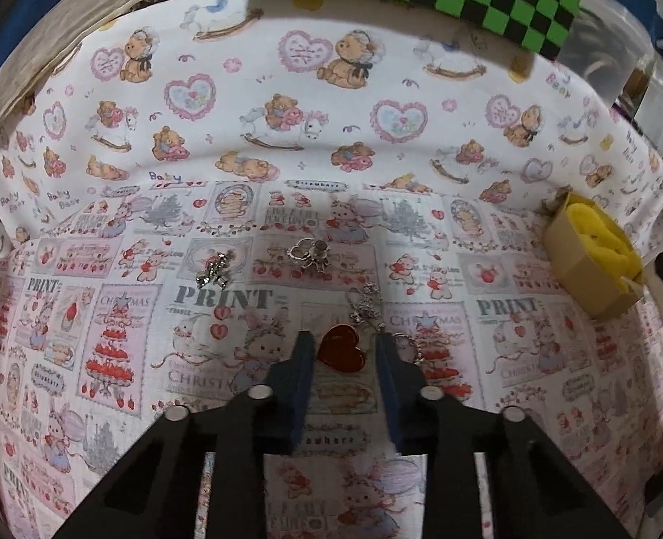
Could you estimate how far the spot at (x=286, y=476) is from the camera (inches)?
~3.7 in
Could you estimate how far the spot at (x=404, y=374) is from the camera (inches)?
~3.5 in
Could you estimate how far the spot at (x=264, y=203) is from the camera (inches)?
~7.1 in
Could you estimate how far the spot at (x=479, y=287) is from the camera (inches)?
~6.4 in
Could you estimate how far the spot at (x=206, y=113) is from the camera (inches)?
~5.6 in
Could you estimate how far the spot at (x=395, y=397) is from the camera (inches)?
~3.1 in
